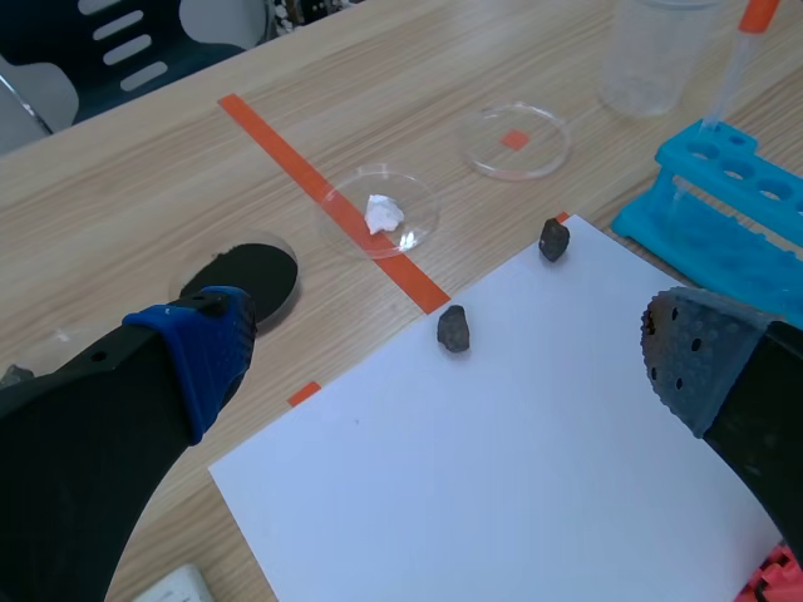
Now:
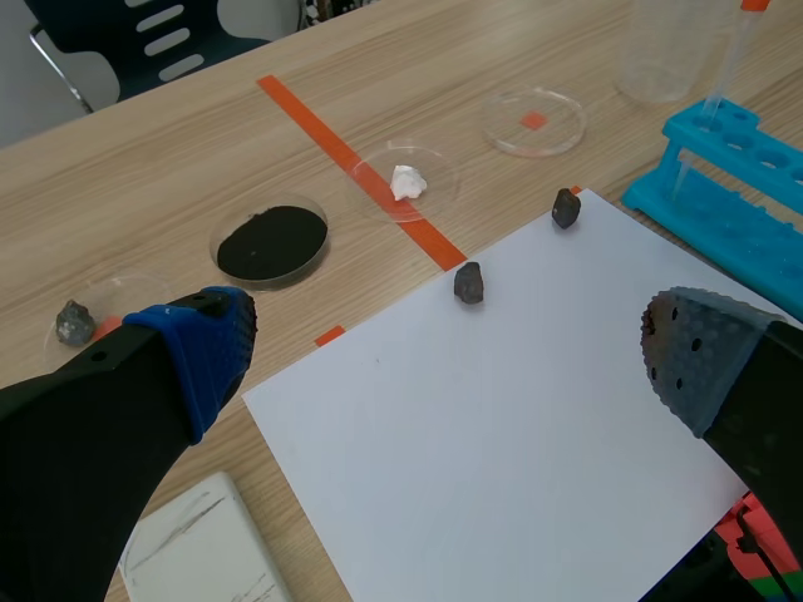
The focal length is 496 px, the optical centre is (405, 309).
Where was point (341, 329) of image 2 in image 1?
[316, 385]
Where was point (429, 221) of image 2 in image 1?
[408, 256]
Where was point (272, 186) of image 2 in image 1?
[237, 220]
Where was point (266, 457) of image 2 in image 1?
[237, 540]
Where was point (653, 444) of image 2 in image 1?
[659, 508]
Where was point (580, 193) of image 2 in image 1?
[568, 220]
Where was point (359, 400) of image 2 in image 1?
[338, 469]
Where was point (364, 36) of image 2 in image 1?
[332, 49]
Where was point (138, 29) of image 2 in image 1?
[95, 37]
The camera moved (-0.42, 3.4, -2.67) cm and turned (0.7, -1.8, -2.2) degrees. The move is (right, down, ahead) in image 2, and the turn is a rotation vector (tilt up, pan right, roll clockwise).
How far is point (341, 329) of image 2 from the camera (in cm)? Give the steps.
In image 1: (316, 385)
Lens distortion: small
With the camera's turn undone = (316, 385) rotated by (-0.7, 1.8, 2.2) degrees = (329, 388)
Parallax in y = 388 − 329 = 59 px
Pixels from centre = 388 − 309 = 79 px
Depth = (focal length × move down − pixels from centre × move ahead) / parallax = (496 × 3.4 − 79 × (-2.67)) / 59 = (1686.4 − (-210.93)) / 59 = 1897.33 / 59 = 32.2 cm
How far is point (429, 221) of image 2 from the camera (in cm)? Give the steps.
In image 1: (408, 256)
Lens distortion: small
With the camera's turn undone = (408, 256) rotated by (-0.7, 1.8, 2.2) degrees = (425, 263)
Parallax in y = 263 − 221 = 42 px
Pixels from centre = 263 − 309 = -46 px
Depth = (focal length × move down − pixels from centre × move ahead) / parallax = (496 × 3.4 − (-46) × (-2.67)) / 42 = (1686.4 − 122.82) / 42 = 1563.58 / 42 = 37.2 cm
